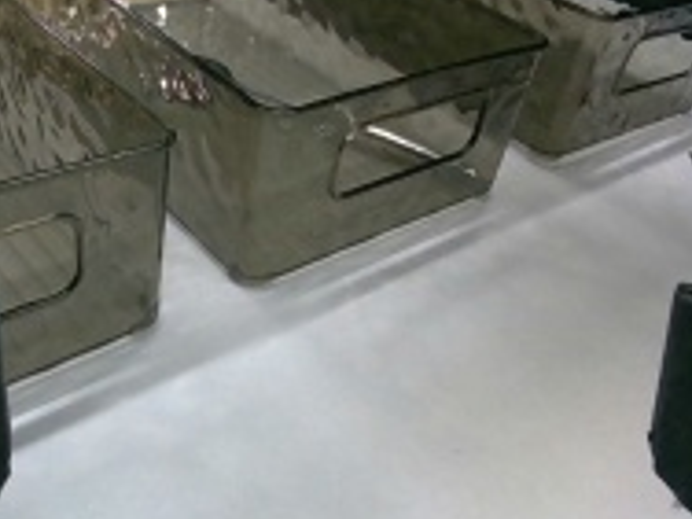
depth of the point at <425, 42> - 0.40 meters.
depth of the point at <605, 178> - 0.42 meters.
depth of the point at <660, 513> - 0.26 meters.
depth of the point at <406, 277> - 0.33 meters.
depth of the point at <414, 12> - 0.39 meters.
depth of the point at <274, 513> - 0.23 meters.
